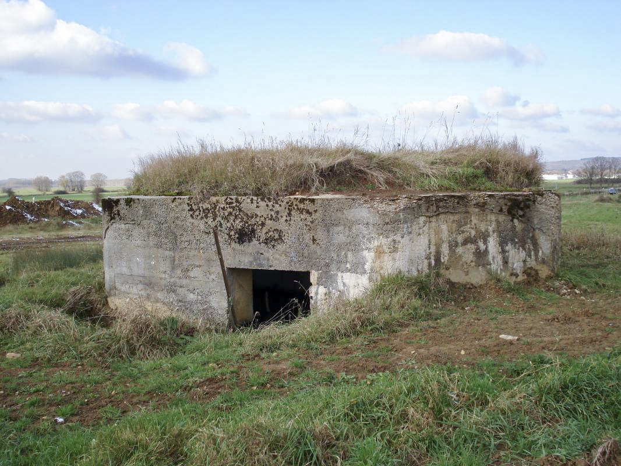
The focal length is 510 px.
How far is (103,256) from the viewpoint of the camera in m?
7.22

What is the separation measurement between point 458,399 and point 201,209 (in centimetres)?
432

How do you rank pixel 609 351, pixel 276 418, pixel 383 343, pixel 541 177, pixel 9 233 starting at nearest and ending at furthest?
1. pixel 276 418
2. pixel 609 351
3. pixel 383 343
4. pixel 541 177
5. pixel 9 233

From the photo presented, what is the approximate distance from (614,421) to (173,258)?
5.22 metres

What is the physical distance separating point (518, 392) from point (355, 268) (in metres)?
2.90

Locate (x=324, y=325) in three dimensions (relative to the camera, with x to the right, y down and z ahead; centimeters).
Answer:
(14, 91, 499)

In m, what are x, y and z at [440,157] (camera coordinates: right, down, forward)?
(1.77, -1.02, 6.92)

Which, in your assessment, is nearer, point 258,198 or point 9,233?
point 258,198

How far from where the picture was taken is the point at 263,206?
6277 mm

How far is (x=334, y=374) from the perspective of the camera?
400 cm

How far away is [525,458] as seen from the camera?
8.75 feet

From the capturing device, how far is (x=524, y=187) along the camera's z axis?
21.9 ft

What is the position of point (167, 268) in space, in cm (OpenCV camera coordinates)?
(-189, 47, 673)

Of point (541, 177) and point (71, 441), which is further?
point (541, 177)

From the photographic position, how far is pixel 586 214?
59.6 ft

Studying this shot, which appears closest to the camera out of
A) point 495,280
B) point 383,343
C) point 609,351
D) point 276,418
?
point 276,418

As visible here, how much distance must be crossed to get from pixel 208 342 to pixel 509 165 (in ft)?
14.5

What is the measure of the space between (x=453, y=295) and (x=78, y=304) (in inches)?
197

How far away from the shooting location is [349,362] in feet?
13.8

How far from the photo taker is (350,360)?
428cm

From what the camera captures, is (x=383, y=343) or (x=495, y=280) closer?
(x=383, y=343)

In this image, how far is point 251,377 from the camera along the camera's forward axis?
162 inches

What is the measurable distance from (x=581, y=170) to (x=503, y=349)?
33000 millimetres
